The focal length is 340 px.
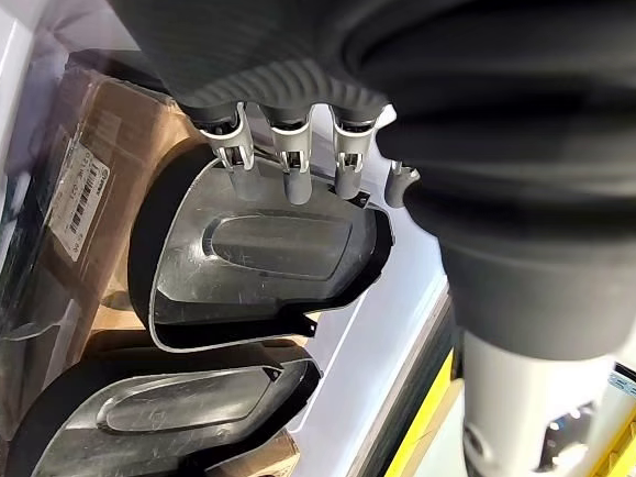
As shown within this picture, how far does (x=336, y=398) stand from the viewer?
458mm

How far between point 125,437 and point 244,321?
5.32 inches

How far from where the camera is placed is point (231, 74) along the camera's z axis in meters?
0.09

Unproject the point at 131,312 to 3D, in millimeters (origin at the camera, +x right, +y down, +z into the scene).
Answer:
(-139, 55, 252)

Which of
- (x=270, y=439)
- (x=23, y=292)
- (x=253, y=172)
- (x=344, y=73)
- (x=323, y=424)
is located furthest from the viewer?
(x=323, y=424)

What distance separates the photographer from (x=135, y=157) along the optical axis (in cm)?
24.1

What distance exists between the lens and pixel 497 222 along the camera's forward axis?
0.169ft

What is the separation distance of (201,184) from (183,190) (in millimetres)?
45

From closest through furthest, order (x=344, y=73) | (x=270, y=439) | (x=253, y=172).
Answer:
(x=344, y=73), (x=253, y=172), (x=270, y=439)

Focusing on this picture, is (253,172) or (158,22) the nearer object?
(158,22)

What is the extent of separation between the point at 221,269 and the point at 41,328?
0.456ft

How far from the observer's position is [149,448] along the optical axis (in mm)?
298

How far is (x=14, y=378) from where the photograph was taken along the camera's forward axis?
276mm

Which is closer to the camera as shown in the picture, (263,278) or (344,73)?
(344,73)

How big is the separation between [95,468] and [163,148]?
0.26m

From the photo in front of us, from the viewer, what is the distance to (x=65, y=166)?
0.29 metres

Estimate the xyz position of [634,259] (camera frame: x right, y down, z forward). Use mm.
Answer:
(41, 3, 45)

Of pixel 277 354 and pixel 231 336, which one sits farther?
pixel 277 354

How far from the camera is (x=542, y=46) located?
0.04 m

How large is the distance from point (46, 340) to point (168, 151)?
0.583 feet

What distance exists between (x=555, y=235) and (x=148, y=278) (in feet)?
0.70

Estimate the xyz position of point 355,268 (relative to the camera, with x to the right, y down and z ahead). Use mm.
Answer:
(49, 40, 448)

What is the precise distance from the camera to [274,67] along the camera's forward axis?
81 millimetres
